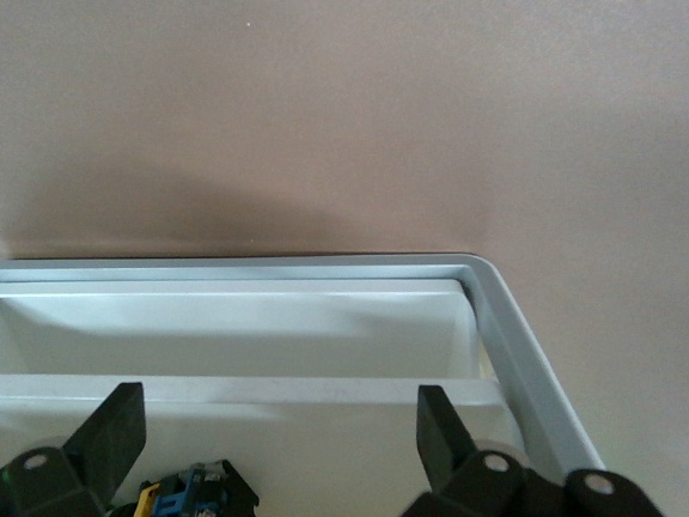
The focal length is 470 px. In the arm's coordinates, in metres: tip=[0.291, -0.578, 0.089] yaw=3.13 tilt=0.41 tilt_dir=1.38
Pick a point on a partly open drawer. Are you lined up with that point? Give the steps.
Partly open drawer: pixel (284, 387)
Where the gripper would land: (284, 387)
Offset right in the picture ≈ 0.000 m
Offset up in the picture ≈ -0.001 m
Picture right, in the arm's axes = (cos(yaw), sin(yaw)) = (cos(3.13), sin(3.13)) = (-1.000, 0.012)
Picture up, in the arm's axes = (-sin(yaw), cos(yaw)) = (-0.012, -1.000)
Move = offset right × picture right + offset up × picture up = 0.000 × (-1.000, 0.012) + (-0.001) × (-0.012, -1.000) = (0.000, 0.001) m
New position = tip + move = (0.291, -0.578) + (0.000, 0.001) = (0.291, -0.577) m
Distance to move = √(0.000² + 0.001²) = 0.001 m
Lined up (within 0.02 m)? 0.001 < 0.02, so yes
